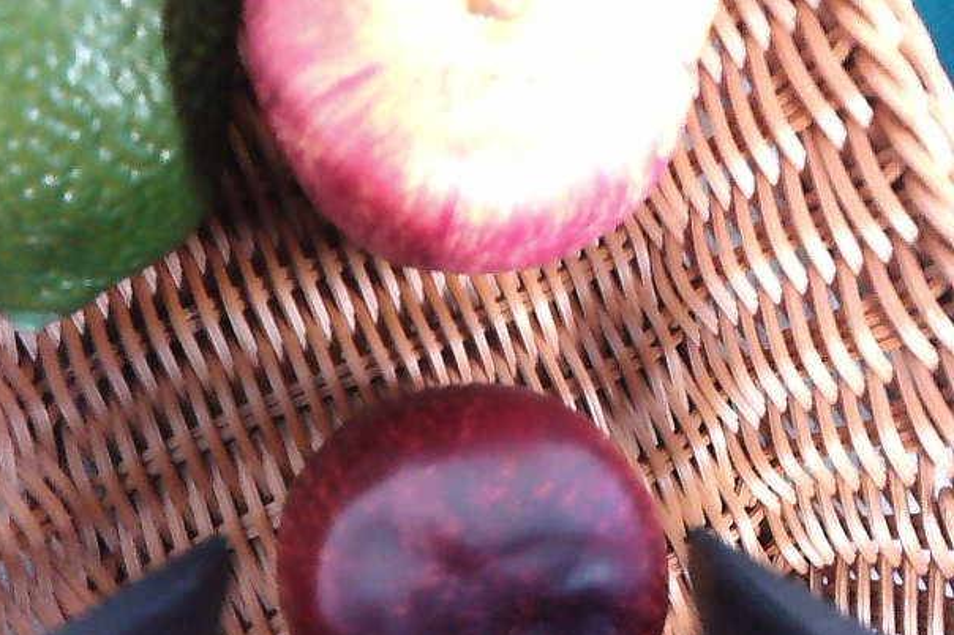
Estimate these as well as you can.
Question: To tow the red-yellow apple near (479,117) farther from the green fruit near (56,141), which way should the robot drag it, left or right?
Answer: right

Question: Would a robot that believes the plum near (473,569) is further left than the green fruit near (56,141) in this view be mistaken?
Answer: yes

Question: If the gripper ignored the item closer to the image's top edge, which of the green fruit near (56,141) or the plum near (473,569) would it pick?
Answer: the plum

